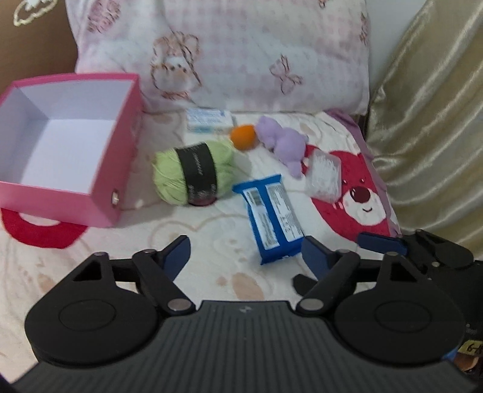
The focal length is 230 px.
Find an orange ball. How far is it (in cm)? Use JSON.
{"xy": [244, 135], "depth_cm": 36.9}
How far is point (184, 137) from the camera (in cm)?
37.0
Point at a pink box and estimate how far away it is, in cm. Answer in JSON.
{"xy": [69, 130], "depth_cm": 31.7}
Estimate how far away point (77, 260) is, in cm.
23.0
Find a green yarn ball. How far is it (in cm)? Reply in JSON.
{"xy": [168, 178], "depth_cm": 26.5}
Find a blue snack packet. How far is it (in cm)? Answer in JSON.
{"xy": [275, 227], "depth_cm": 30.9}
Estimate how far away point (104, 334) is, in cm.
4.1
